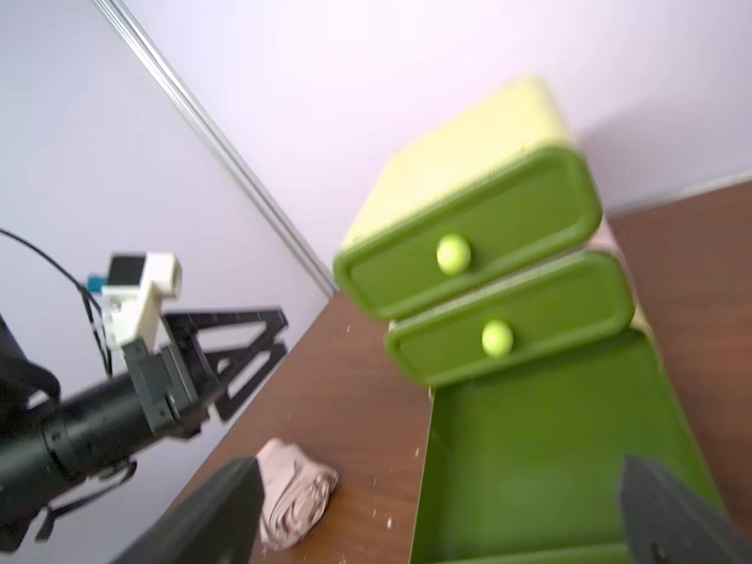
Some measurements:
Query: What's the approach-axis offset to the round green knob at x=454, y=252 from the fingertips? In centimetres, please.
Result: 17.9 cm.
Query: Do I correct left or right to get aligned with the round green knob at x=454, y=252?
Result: Right.
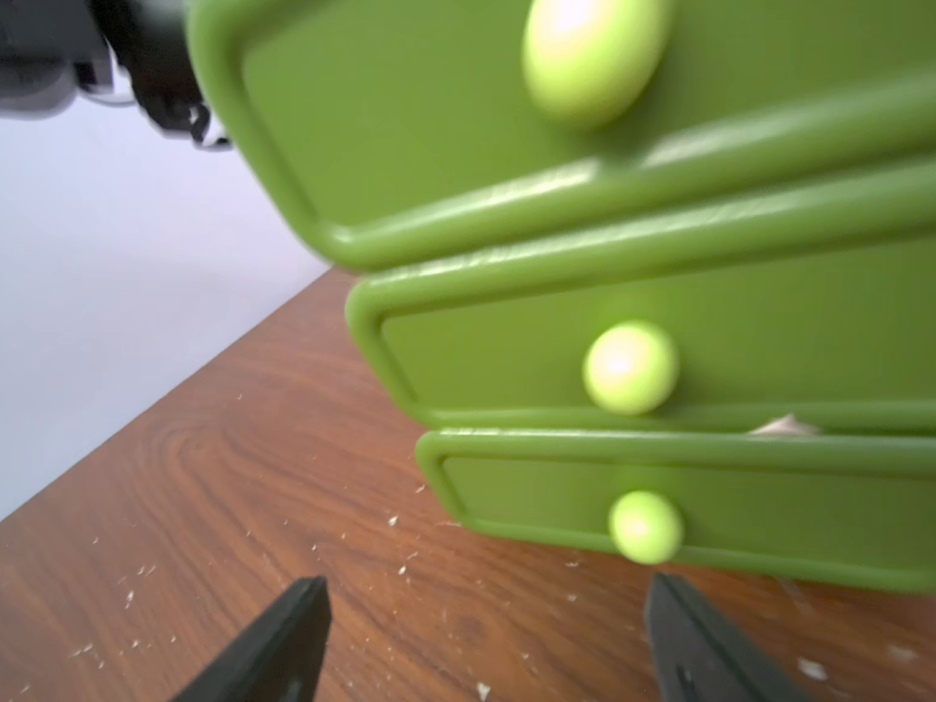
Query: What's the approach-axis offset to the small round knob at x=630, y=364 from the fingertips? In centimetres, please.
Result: 3.0 cm.
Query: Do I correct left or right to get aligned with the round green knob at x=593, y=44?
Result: Right.
